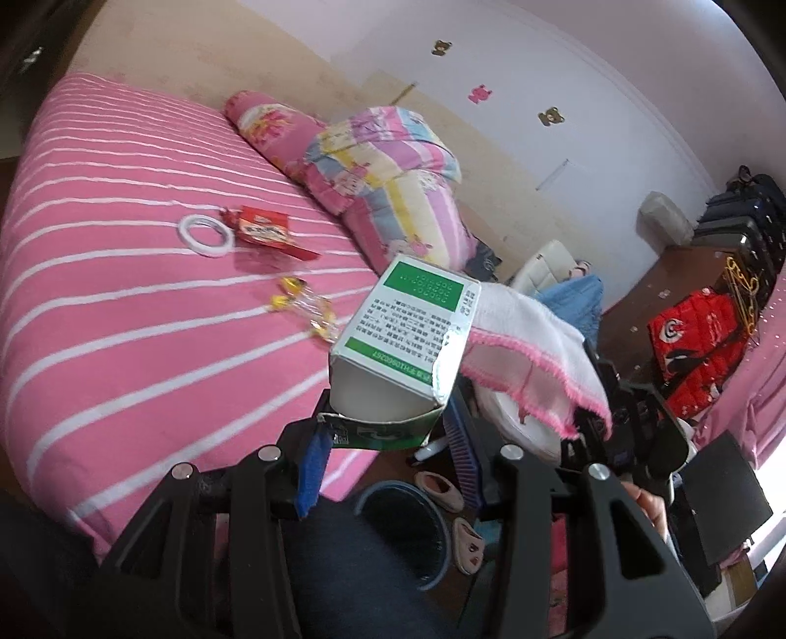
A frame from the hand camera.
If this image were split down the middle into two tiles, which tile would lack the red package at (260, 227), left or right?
Right
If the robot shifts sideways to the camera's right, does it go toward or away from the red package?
Away from
